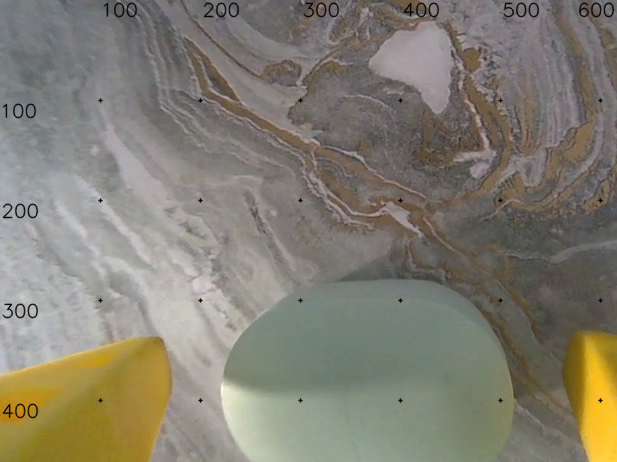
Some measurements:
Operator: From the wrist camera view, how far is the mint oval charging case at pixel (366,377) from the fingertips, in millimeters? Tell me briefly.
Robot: Estimated at 6 mm.
